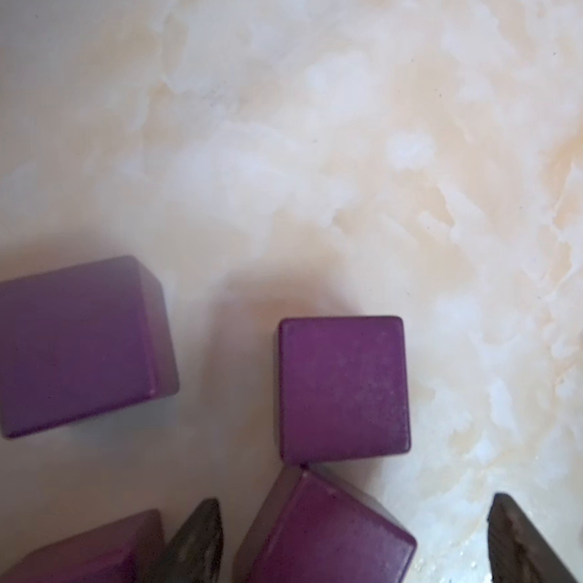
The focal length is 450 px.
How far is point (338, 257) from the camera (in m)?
0.137
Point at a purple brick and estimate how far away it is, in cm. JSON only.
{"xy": [342, 359], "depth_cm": 10.2}
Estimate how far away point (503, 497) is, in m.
0.091
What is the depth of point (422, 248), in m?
0.143
